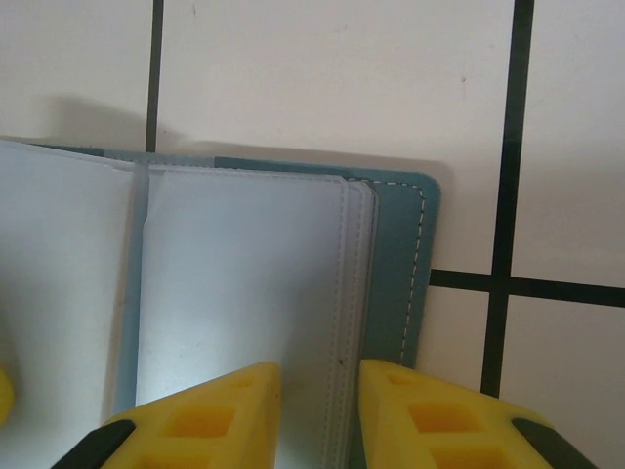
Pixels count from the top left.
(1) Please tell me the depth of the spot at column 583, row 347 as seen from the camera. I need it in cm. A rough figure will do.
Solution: 8
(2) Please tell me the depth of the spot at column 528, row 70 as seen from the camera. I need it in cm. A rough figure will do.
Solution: 8
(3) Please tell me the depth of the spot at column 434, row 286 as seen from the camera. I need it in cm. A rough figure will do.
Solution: 9
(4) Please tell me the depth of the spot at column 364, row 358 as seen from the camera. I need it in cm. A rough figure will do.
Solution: 9
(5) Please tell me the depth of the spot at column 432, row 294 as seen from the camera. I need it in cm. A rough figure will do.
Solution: 9
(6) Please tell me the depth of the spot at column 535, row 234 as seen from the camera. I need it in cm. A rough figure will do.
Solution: 8
